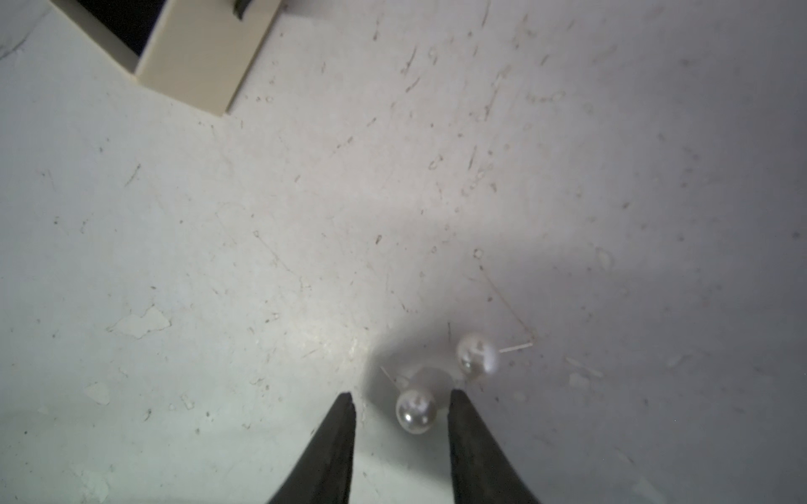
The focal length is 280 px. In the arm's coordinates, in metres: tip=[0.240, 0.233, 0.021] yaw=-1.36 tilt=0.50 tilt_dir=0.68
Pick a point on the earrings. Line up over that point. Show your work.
Earrings: pixel (415, 411)
Going straight down, the gripper lands at: (404, 400)
Offset right in the picture ≈ 0.005 m
Offset up in the picture ≈ -0.002 m
Picture right, in the arm's axes = (cos(yaw), sin(yaw)) = (cos(-1.36), sin(-1.36)) = (0.209, -0.978)
Picture up, in the arm's axes = (-sin(yaw), cos(yaw)) = (0.978, 0.209)
Move = offset right * picture right + offset up * picture up = 0.005 * (0.209, -0.978) + (-0.002) * (0.978, 0.209) = (-0.001, -0.005) m
New position = tip + move = (0.240, 0.233) + (-0.001, -0.005) = (0.239, 0.228) m
Distance to move = sqrt((-0.001)^2 + (-0.005)^2) = 0.005 m
Lined up before moving (within 0.02 m)? 0.005 < 0.02, so yes
